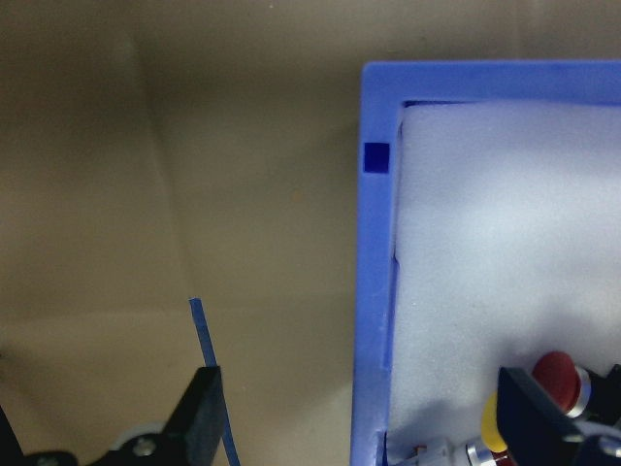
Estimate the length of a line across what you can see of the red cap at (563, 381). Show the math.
Real span ≈ 3.2 cm
Edge pixels: (542, 356), (577, 397)
Span in the image = √((577 - 542)² + (397 - 356)²) = 54 px
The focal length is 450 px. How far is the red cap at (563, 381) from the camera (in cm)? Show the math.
Depth = focal length · real span / span in the image = 450 · 3.2 / 54 = 26.7 cm
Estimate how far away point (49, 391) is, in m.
0.41
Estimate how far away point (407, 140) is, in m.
0.26
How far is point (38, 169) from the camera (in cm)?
33.9
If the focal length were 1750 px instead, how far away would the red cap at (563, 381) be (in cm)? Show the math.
Depth = focal length · real span / span in the image = 1750 · 3.2 / 54 = 103.7 cm
